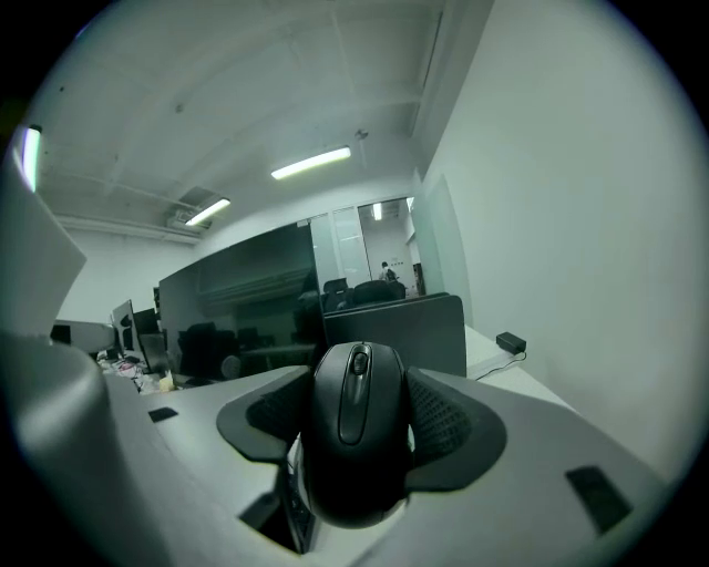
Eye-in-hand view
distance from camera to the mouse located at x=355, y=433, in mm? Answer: 76 millimeters.
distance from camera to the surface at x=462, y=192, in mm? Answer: 1550 millimeters.
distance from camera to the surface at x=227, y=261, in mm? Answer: 334 millimeters.
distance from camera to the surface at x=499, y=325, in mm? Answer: 1314 millimeters.
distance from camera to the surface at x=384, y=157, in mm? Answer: 2957 millimeters.
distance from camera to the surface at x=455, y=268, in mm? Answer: 2039 millimeters.
